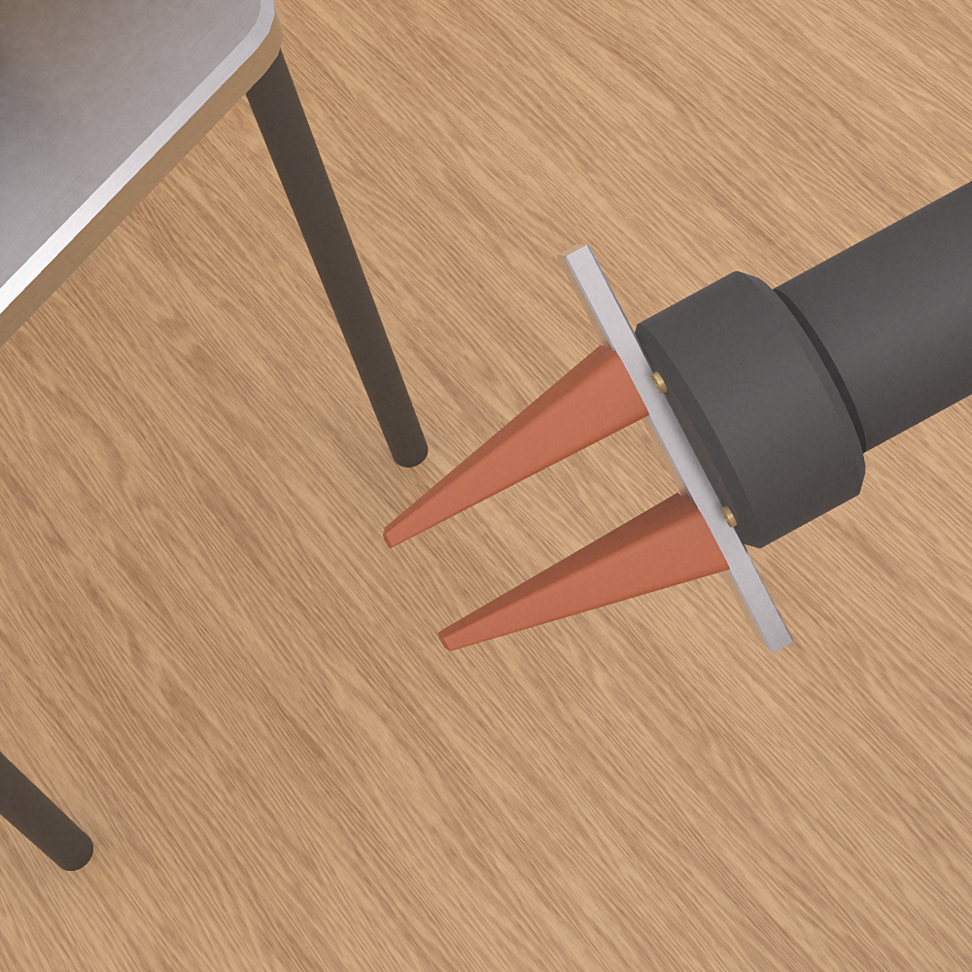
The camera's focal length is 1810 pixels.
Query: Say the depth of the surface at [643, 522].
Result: Depth: 16.3 inches.
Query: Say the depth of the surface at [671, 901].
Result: Depth: 46.0 inches.
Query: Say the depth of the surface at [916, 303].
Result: Depth: 15.4 inches.
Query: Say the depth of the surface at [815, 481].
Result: Depth: 15.4 inches.
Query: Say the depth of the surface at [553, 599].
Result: Depth: 16.0 inches.
